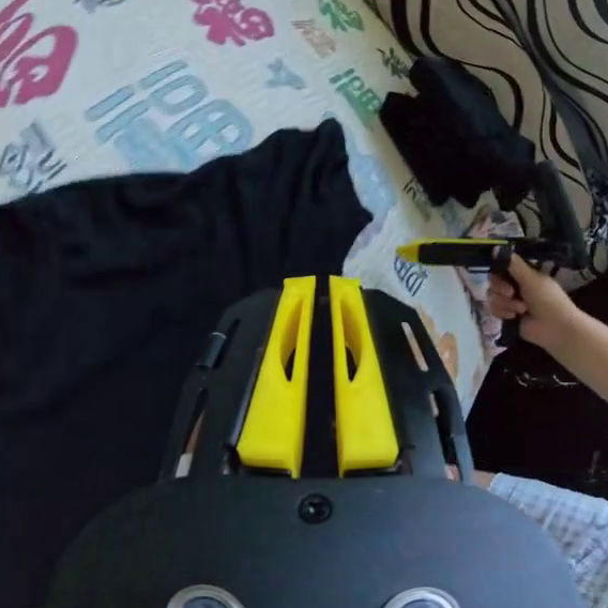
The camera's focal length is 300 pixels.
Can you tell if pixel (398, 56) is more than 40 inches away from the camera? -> no
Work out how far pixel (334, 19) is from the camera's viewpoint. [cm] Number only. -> 39.5
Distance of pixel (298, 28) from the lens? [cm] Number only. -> 35.4
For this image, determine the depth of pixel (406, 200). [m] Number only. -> 0.451
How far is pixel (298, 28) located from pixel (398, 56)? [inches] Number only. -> 10.5
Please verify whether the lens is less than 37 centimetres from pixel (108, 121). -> yes
